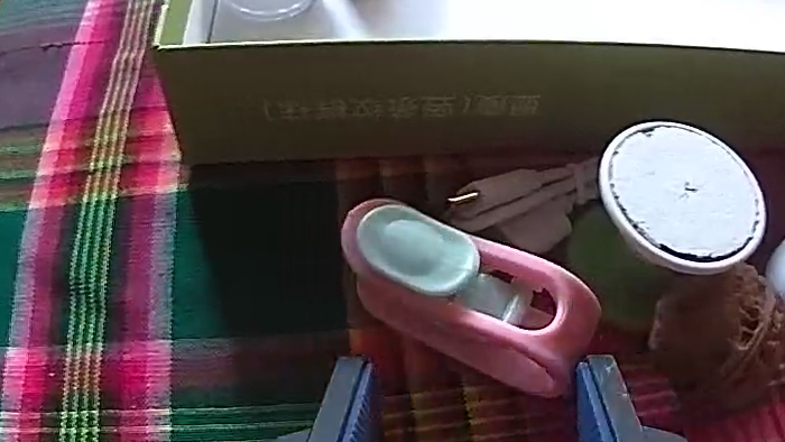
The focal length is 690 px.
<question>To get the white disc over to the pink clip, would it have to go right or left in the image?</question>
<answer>Left.</answer>
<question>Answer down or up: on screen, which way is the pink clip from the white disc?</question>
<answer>Down.</answer>
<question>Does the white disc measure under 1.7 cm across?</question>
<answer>No.</answer>
